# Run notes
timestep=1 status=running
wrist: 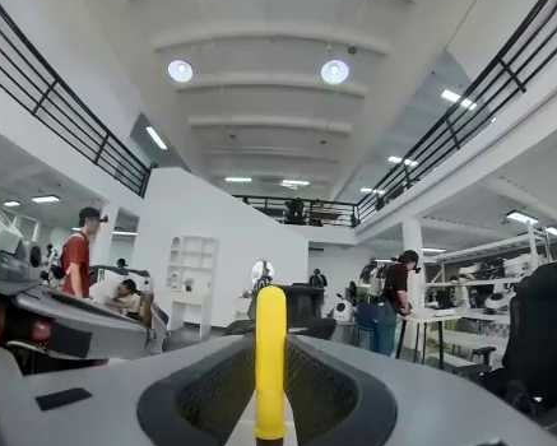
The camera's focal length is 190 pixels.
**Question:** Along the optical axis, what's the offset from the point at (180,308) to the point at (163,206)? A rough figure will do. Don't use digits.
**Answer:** sixty-eight centimetres

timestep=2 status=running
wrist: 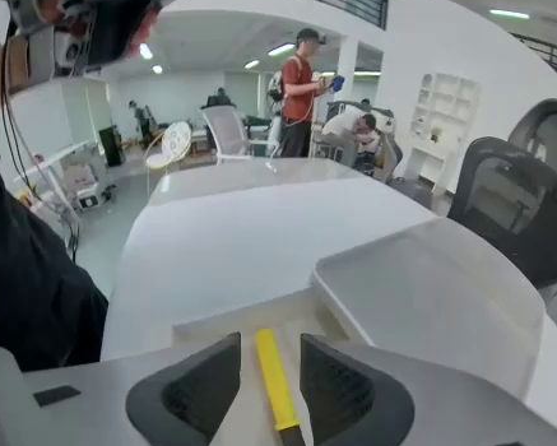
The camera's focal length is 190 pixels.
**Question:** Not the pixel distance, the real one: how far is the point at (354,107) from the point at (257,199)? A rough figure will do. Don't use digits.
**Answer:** three hundred seventeen centimetres

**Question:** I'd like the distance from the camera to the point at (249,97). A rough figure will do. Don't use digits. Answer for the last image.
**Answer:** four hundred forty-four centimetres

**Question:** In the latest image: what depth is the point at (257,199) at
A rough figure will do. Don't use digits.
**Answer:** forty-two centimetres

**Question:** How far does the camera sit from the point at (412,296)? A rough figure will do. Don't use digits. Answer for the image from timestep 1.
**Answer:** two hundred sixty-two centimetres

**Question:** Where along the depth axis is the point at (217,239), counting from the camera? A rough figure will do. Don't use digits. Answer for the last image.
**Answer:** twenty-nine centimetres

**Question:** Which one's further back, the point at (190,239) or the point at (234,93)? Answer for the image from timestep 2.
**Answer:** the point at (234,93)

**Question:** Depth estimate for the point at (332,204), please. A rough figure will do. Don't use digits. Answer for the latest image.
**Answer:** forty-two centimetres

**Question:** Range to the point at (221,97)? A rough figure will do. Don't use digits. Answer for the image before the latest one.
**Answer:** four hundred sixty-eight centimetres

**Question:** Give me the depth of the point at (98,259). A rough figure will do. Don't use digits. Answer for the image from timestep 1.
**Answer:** two hundred seventy-one centimetres

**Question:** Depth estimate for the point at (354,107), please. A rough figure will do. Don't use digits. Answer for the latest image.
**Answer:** two hundred seventy-three centimetres

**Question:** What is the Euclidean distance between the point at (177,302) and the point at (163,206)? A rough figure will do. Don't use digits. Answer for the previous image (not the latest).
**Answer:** two hundred fifteen centimetres

